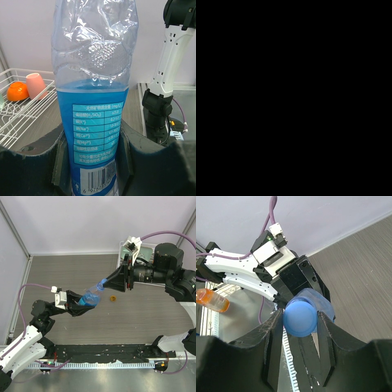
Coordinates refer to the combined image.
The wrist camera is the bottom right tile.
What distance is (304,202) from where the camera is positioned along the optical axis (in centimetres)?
68.3

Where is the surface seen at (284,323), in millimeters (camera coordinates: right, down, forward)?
(-8, 25, 137)

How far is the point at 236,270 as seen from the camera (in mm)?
475

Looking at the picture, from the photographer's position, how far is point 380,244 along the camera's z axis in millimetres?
696

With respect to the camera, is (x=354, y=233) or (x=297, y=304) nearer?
(x=297, y=304)

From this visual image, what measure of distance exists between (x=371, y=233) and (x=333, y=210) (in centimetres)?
21.1

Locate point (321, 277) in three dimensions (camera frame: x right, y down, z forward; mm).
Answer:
(131, -75, 742)

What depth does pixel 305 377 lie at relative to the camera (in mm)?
570

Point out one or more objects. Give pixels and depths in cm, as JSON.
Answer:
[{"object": "blue cap", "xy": [299, 317], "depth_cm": 13.7}]

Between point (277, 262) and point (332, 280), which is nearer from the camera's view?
point (277, 262)

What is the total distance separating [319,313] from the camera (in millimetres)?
129

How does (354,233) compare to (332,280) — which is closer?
(332,280)

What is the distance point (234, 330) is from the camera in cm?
81.1

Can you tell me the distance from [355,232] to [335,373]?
33.38 inches

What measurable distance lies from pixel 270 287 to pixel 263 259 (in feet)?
1.104

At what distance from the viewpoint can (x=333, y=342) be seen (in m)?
0.072

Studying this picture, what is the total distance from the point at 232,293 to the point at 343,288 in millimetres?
627

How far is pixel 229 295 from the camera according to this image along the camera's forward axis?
949mm
